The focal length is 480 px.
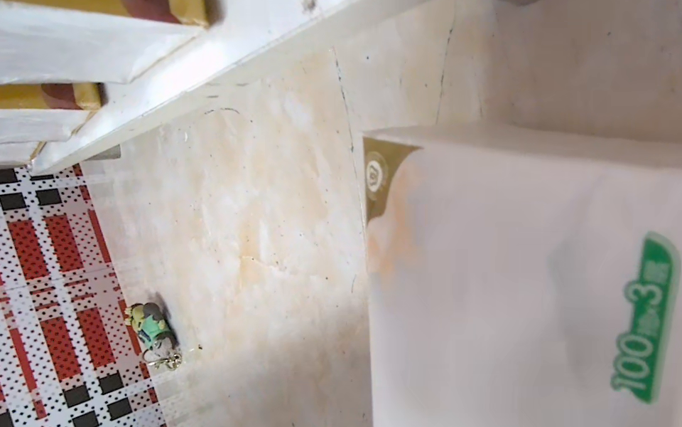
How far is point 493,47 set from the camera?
151 millimetres

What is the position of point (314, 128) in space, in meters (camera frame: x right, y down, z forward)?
(-0.010, -0.037, 0.243)

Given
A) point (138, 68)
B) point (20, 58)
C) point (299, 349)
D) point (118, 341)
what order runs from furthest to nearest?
point (118, 341)
point (299, 349)
point (138, 68)
point (20, 58)

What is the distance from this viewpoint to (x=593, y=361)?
8.0 centimetres

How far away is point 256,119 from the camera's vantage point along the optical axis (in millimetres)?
288

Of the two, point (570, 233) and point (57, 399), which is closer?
point (570, 233)

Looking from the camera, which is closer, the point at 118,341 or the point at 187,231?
the point at 187,231

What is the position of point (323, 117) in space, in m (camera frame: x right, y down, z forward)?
(-0.005, -0.041, 0.235)

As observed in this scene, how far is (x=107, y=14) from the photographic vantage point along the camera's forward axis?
0.134 m

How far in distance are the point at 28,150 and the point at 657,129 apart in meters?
0.402

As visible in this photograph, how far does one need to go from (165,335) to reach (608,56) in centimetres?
47.0

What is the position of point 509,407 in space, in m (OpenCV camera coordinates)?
(0.037, 0.040, 0.096)

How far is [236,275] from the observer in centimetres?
35.0

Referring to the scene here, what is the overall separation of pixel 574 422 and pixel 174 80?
165 millimetres

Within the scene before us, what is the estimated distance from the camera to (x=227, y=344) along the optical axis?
390 mm

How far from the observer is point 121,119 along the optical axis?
0.250 meters

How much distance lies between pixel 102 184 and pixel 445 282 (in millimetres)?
561

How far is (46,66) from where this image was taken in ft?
0.581

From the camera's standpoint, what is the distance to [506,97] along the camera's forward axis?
0.491ft

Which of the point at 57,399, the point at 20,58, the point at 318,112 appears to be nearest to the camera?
the point at 20,58

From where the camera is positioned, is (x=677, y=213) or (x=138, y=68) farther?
(x=138, y=68)

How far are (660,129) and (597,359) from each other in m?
0.066

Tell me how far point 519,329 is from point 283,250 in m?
0.210
